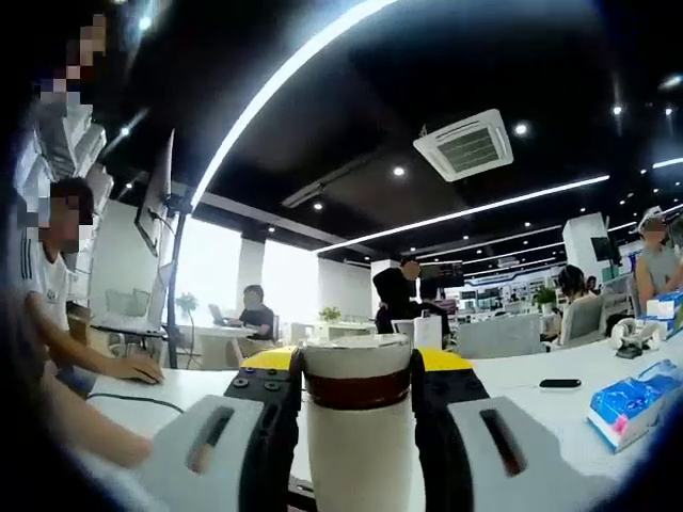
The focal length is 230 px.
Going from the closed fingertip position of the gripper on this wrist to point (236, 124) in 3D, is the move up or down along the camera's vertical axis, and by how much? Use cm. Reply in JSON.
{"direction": "up", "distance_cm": 123.7}

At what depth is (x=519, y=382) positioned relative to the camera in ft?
1.32

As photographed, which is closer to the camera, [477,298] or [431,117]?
[431,117]

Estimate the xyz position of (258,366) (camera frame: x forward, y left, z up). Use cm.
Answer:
(8.4, 4.2, -5.2)

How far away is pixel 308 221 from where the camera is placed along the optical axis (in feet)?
14.82

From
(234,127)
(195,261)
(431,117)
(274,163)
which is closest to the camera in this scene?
(234,127)

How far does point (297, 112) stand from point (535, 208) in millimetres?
4815

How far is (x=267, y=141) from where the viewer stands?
2438 mm

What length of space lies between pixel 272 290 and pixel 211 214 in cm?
206.3

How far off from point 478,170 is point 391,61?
167.5 cm

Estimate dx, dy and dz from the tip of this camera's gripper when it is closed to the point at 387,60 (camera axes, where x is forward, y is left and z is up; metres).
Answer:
(1.338, -0.297, 1.738)

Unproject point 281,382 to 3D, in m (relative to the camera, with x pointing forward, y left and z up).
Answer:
(0.075, 0.028, -0.053)

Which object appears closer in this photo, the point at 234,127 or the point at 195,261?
the point at 234,127

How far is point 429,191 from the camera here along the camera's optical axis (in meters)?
3.46

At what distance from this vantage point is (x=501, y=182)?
3.00m

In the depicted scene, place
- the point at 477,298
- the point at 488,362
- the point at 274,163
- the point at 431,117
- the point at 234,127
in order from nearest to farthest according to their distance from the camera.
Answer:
1. the point at 488,362
2. the point at 234,127
3. the point at 431,117
4. the point at 274,163
5. the point at 477,298

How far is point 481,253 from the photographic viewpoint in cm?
558.7

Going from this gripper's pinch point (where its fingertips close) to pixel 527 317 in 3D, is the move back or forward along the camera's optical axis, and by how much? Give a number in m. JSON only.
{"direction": "forward", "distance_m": 0.687}

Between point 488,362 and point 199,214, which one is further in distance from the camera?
point 199,214

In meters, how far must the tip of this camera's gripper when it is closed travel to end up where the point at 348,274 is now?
6.21

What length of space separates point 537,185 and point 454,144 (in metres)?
2.27

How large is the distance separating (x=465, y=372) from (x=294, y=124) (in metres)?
2.70

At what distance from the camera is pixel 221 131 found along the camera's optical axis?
6.862 feet

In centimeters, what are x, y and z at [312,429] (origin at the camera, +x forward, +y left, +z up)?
(8.6, 2.1, -9.2)

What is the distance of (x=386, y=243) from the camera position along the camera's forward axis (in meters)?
5.71

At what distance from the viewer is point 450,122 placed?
210.5 cm

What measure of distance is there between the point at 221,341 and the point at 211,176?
198.9cm
